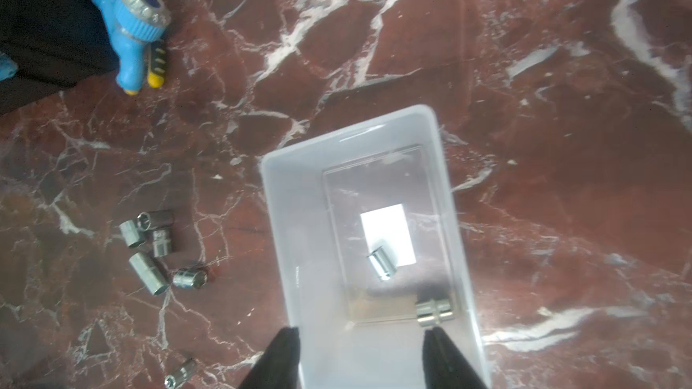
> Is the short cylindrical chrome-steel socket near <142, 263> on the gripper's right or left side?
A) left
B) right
A
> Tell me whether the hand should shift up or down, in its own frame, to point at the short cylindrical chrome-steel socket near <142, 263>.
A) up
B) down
B
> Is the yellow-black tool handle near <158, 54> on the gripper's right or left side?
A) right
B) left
B
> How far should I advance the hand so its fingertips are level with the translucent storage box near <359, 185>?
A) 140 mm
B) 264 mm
A
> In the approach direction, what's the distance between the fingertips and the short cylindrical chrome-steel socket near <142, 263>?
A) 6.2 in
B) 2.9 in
A
